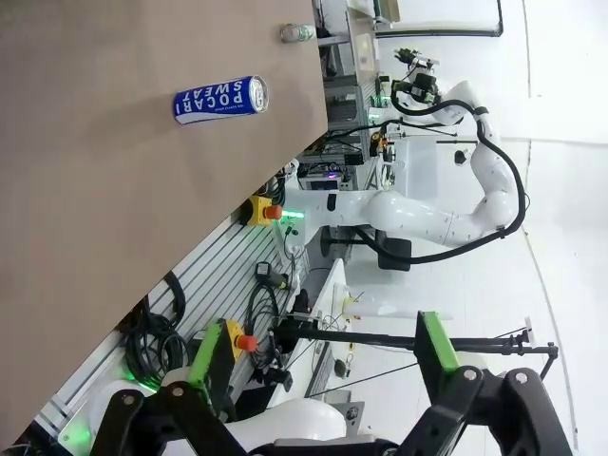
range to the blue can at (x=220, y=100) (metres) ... 0.4
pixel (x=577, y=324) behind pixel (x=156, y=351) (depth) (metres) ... 1.6
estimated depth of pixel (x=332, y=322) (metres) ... 1.3
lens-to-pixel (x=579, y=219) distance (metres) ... 3.2
